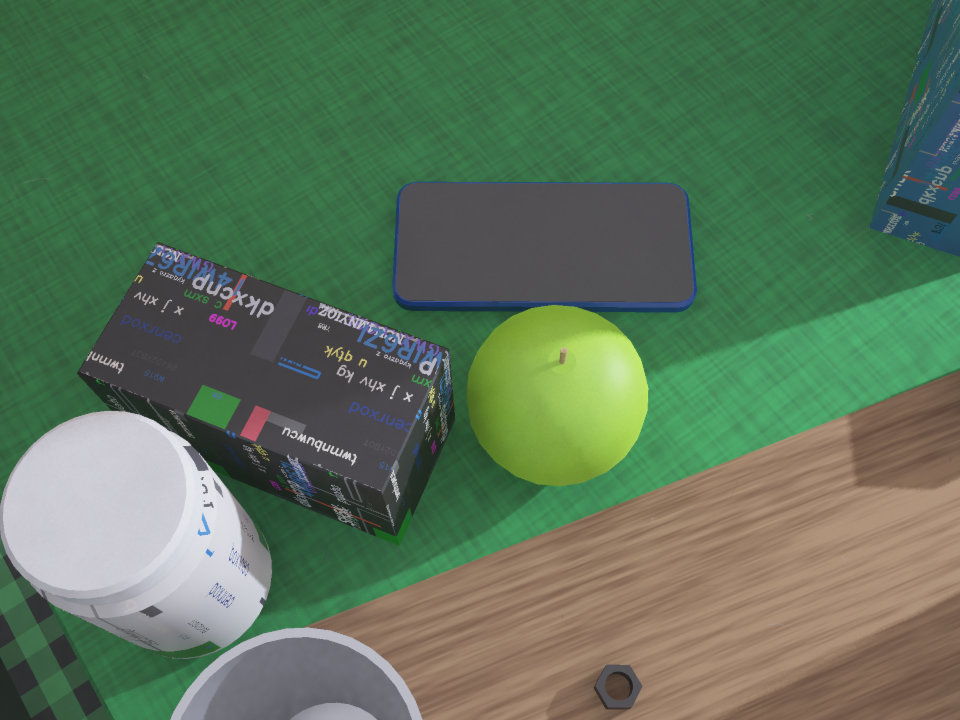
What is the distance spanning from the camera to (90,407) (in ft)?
1.49

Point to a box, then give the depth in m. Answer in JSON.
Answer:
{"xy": [279, 389], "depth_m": 0.375}

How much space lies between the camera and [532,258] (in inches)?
18.73

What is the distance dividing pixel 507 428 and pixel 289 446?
3.29 inches

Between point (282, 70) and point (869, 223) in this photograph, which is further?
point (282, 70)

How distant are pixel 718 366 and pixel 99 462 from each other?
0.27 metres

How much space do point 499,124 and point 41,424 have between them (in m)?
0.26

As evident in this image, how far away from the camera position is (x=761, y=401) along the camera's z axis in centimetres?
45.4

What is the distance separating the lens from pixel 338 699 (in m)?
0.39

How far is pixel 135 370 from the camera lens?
37.8 cm

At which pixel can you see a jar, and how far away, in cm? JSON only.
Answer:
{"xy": [135, 535], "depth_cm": 31.0}

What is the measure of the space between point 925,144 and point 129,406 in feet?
1.13

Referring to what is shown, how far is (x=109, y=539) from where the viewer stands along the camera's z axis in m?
0.31

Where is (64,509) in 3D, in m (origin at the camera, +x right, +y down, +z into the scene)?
(-0.129, 0.046, 0.313)

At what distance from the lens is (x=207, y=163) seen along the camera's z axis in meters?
0.51

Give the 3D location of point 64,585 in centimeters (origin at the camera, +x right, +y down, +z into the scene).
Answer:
(-12.5, 6.8, 30.4)

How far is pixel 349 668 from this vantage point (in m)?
0.35

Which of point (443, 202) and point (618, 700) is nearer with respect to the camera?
point (618, 700)

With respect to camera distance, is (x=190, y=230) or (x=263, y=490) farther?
(x=190, y=230)
